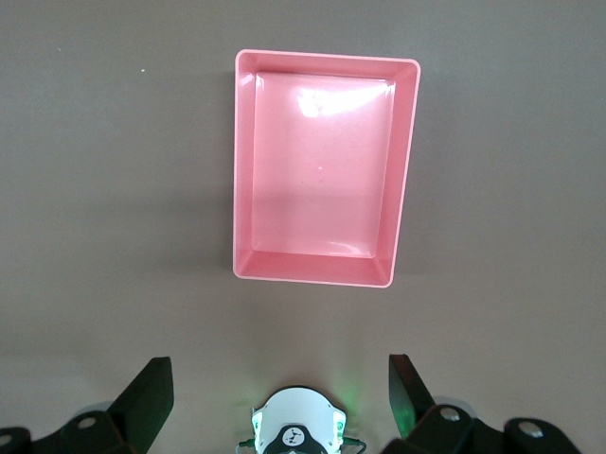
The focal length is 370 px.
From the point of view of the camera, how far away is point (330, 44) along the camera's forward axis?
55.3cm

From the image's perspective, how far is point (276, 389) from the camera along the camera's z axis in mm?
727

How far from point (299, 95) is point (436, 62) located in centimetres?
21.5

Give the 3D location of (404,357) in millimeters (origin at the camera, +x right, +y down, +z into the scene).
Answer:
(38, 49, 139)

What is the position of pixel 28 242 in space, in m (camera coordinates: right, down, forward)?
(-0.502, 0.026, 0.660)

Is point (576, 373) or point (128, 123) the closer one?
point (128, 123)

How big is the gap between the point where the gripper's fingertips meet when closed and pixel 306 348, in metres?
0.562

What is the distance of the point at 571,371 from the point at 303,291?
1.760 feet

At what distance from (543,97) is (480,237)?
0.238 meters

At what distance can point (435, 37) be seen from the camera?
1.788 feet

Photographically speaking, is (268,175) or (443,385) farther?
(443,385)

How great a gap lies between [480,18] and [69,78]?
25.21 inches

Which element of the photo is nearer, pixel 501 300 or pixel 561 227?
pixel 561 227

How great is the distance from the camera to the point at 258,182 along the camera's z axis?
2.024 ft

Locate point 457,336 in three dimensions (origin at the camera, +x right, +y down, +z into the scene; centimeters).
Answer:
(28.5, 20.2, 68.1)

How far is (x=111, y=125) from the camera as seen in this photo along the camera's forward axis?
0.597m

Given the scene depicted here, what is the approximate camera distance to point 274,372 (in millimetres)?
717

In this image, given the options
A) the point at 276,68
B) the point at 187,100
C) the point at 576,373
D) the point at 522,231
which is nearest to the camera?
the point at 276,68

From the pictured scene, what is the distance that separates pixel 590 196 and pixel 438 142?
0.891 feet

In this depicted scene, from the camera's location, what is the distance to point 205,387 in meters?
0.733

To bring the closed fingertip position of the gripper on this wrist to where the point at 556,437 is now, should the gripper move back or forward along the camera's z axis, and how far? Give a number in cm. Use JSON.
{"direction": "back", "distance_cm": 7.1}

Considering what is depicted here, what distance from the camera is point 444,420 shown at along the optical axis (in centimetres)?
10.1

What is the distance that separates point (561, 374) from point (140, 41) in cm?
94.7

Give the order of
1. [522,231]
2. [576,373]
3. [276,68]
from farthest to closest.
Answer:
[576,373], [522,231], [276,68]

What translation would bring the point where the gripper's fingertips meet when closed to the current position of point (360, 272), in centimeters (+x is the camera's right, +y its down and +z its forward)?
(10.0, 1.2, 42.9)

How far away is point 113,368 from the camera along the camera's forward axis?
72.9 centimetres

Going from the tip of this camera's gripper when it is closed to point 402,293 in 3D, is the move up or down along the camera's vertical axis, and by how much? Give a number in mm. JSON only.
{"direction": "down", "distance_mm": 58}
